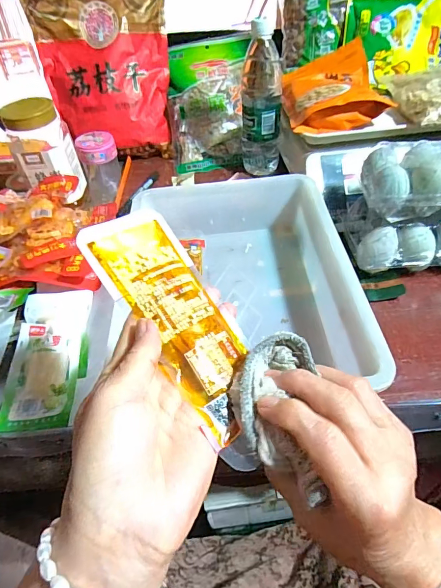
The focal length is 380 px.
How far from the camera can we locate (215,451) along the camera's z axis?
0.206 m

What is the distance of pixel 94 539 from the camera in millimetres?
162

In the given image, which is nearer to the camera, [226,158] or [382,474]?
[382,474]

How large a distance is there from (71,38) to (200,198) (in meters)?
0.408

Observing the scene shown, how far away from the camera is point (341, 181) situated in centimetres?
55.2

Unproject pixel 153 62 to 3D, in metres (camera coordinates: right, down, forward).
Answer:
(-0.124, -0.431, 0.707)

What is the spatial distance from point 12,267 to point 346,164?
0.480 metres

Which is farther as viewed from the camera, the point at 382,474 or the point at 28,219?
the point at 28,219

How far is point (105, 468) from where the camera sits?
16.7 centimetres

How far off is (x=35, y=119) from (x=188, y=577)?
0.743 meters

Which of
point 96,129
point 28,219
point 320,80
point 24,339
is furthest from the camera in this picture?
point 96,129

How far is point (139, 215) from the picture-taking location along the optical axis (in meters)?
0.270

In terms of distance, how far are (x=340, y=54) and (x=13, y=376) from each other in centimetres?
70.0

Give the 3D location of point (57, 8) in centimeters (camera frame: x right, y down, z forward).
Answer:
(-28.0, -49.1, 65.3)

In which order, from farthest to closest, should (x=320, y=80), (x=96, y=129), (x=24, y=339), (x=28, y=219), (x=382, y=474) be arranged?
(x=96, y=129) > (x=320, y=80) > (x=28, y=219) > (x=24, y=339) > (x=382, y=474)

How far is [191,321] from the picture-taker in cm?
23.5

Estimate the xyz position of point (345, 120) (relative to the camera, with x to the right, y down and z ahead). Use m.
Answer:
(0.179, -0.248, 0.544)

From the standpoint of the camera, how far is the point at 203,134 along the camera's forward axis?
2.357ft

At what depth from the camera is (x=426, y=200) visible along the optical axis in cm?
43.1

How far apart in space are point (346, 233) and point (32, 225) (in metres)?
0.426

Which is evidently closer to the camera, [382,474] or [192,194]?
[382,474]

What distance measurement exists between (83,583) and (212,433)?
0.087 metres

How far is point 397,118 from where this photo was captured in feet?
1.883
